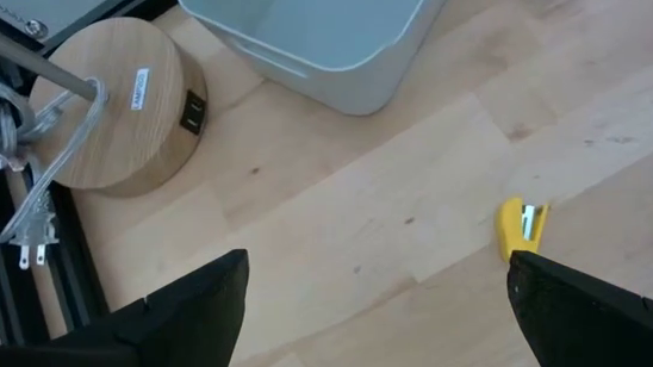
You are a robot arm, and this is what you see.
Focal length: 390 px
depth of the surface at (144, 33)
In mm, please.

297 millimetres

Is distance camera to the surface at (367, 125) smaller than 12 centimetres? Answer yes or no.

no

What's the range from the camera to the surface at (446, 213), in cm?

24.8 centimetres

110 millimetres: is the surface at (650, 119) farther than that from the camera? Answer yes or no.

yes

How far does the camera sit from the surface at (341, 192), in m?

0.269 metres

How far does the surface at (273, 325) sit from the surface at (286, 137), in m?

0.134 metres

